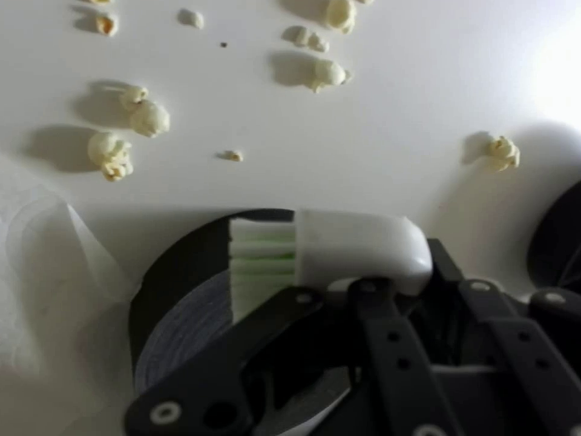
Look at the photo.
Looking through the camera, the white brush seen at (359, 245) is about 5 inches away.
The camera sees the surface at (126, 21) at a depth of 8 inches.
The camera sees the surface at (196, 376) at a depth of 4 inches.
